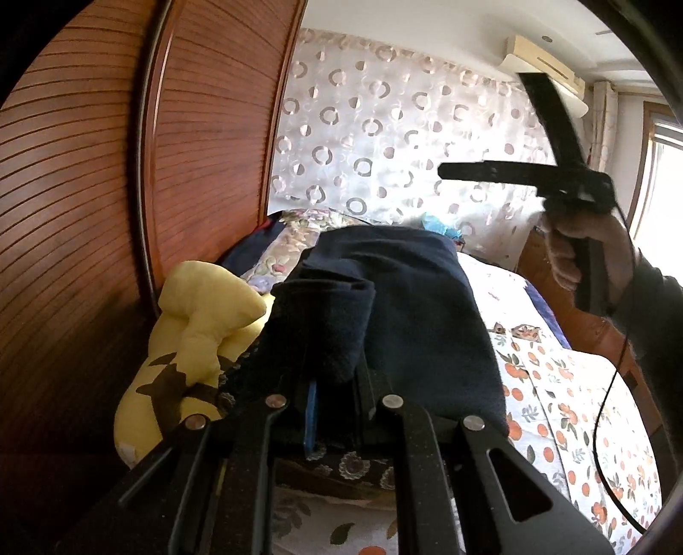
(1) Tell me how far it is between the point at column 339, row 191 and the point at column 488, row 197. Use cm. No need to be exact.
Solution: It comes to 118 cm.
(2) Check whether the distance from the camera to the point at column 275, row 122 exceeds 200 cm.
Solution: nope
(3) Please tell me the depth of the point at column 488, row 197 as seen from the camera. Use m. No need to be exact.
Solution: It's roughly 1.73 m from the lens.
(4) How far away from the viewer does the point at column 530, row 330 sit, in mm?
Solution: The depth is 772 mm.
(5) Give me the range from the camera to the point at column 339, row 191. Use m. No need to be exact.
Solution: Maybe 1.89 m.
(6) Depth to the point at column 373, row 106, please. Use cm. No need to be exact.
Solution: Around 153 cm.
